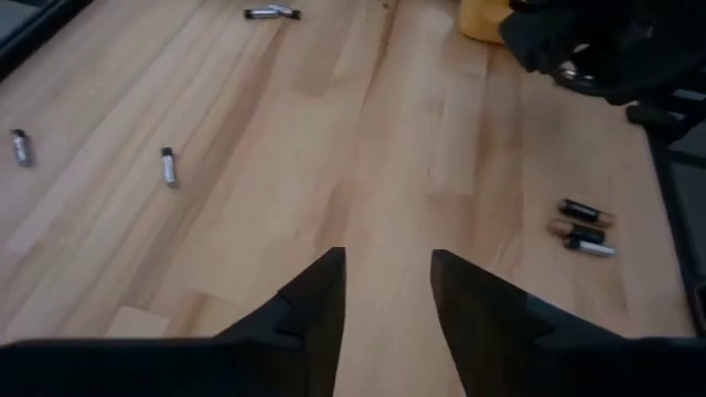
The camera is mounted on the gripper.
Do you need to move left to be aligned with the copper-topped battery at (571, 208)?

No.

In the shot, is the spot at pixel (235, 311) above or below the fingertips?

Below.

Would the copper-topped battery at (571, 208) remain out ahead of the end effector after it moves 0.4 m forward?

No.

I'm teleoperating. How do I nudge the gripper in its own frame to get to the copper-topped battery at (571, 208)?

0.202 m to the right, 0.070 m down, 0.230 m forward.

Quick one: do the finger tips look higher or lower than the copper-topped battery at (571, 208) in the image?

Lower.

